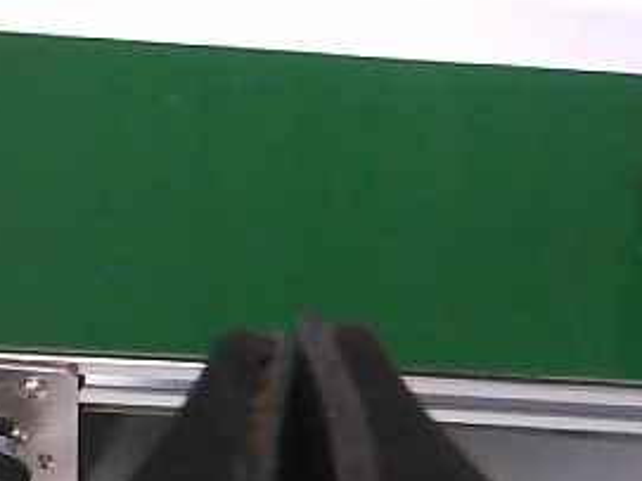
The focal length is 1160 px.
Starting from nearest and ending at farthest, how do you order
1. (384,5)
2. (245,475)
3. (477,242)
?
(245,475), (477,242), (384,5)

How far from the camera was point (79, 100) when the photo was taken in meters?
0.403

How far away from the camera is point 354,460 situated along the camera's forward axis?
9.1 centimetres

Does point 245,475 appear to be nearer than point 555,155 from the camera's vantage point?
Yes

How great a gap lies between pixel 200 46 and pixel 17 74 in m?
0.068

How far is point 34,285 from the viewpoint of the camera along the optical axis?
0.343 m

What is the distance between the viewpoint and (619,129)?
421mm

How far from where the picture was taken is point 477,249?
0.372 meters

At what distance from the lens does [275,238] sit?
36.8 centimetres

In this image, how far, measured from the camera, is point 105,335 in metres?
0.334

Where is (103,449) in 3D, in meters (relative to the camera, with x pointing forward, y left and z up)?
(0.387, 0.072, -0.068)

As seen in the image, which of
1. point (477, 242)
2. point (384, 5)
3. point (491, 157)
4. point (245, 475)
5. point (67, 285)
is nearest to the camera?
point (245, 475)

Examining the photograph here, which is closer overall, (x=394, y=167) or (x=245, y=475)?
(x=245, y=475)

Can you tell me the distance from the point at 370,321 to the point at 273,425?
0.250m

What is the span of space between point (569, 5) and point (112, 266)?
0.343 m

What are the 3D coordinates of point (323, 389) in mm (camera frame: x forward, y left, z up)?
(106, 0, -13)

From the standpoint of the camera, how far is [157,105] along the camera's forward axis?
1.329 ft

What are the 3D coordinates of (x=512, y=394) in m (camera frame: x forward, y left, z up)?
(0.342, -0.055, -0.044)

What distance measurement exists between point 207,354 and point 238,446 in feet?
0.792

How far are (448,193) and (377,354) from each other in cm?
28.1

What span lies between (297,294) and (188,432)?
0.256m

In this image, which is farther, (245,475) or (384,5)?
(384,5)

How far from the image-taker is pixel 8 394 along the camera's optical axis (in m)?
0.333
